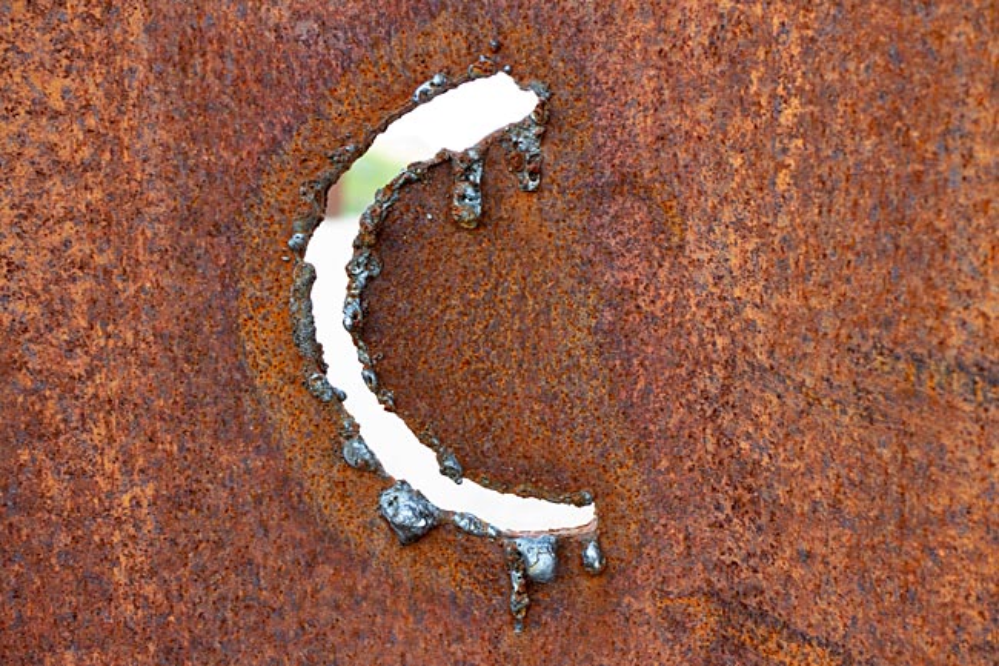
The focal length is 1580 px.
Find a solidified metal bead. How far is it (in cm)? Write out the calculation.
Pixel: (408, 512)
Endpoints: (386, 489), (428, 531)
Span in the image = sqrt((428 - 386)^2 + (531 - 489)^2) = 59 px
Physical span ≈ 1.0 cm
Depth = focal length * physical span / span in the image = 1580 * 1.0 / 59 = 26.8 cm
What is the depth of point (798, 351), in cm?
24.7
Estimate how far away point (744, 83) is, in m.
0.243
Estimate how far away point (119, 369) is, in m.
0.269
